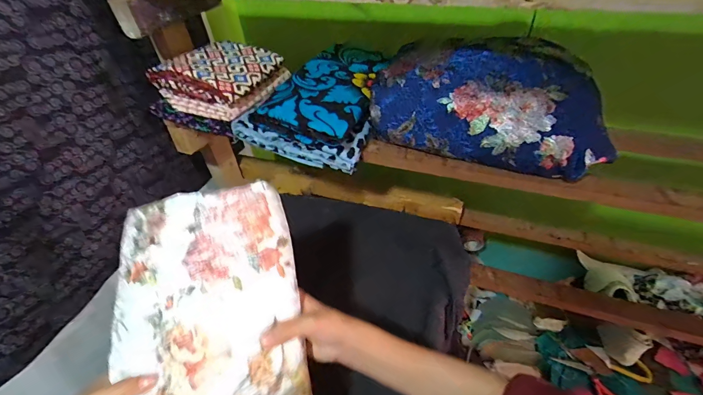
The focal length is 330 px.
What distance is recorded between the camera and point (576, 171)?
1.323 ft

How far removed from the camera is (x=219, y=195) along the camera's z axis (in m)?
0.342

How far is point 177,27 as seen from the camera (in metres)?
0.583

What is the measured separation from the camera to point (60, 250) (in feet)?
1.803

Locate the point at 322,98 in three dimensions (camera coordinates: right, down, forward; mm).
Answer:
(-44, -149, 495)

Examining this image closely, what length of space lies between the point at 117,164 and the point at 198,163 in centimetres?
18.0

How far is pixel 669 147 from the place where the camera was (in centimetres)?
53.3

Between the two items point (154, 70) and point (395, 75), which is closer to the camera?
point (395, 75)

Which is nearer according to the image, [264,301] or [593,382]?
[264,301]

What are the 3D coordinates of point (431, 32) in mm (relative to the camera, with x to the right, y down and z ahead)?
(166, -343, 685)

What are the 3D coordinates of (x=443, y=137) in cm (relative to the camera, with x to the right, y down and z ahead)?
(12.6, -8.2, 45.3)

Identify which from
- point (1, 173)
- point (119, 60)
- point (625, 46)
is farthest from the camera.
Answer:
point (119, 60)

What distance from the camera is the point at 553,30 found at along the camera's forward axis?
53.5cm

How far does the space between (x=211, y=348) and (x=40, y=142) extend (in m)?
0.450

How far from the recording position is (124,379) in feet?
1.052

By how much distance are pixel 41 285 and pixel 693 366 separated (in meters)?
1.215

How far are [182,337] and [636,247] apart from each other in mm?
751

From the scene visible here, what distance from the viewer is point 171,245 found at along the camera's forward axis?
334mm

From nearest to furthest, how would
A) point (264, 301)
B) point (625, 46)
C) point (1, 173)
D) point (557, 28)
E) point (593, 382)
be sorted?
point (264, 301)
point (625, 46)
point (1, 173)
point (557, 28)
point (593, 382)

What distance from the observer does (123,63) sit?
1.932 feet

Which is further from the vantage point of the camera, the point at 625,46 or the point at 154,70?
the point at 154,70

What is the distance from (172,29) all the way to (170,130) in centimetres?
17.5

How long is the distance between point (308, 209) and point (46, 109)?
0.464 metres
